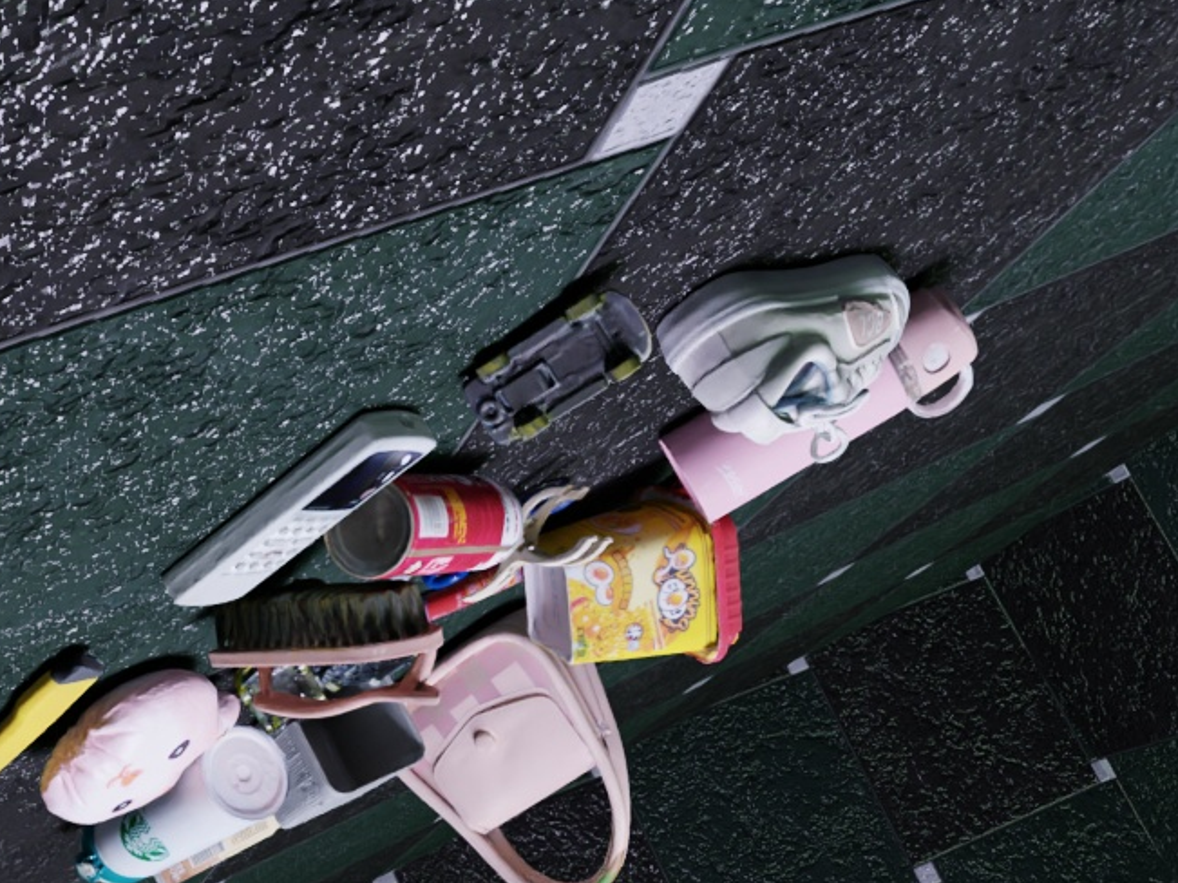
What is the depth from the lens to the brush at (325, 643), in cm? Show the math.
Edge pixels: (209, 655), (436, 655)
Real size across the view: about 12.2 cm
Size in pixels = 436 - 209 = 227 px
Focal length: about 1660 px
Depth = focal length * real size / size in pixels = 1660 * 12.2 / 227 = 89.2 cm
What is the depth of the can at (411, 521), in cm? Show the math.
Edge pixels: (324, 536), (522, 516)
Real size across the view: about 10.6 cm
Size in pixels = sqrt((522 - 324)^2 + (536 - 516)^2) = 199 px
Depth = focal length * real size / size in pixels = 1660 * 10.6 / 199 = 88.4 cm
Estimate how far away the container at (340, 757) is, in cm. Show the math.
Edge pixels: (277, 814), (423, 742)
Real size across the view: about 12.2 cm
Size in pixels = sqrt((423 - 277)^2 + (814 - 742)^2) = 163 px
Depth = focal length * real size / size in pixels = 1660 * 12.2 / 163 = 124.2 cm
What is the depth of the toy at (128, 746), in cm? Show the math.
Edge pixels: (59, 818), (203, 675)
Real size across the view: about 12.4 cm
Size in pixels = sqrt((203 - 59)^2 + (818 - 675)^2) = 203 px
Depth = focal length * real size / size in pixels = 1660 * 12.4 / 203 = 101.4 cm
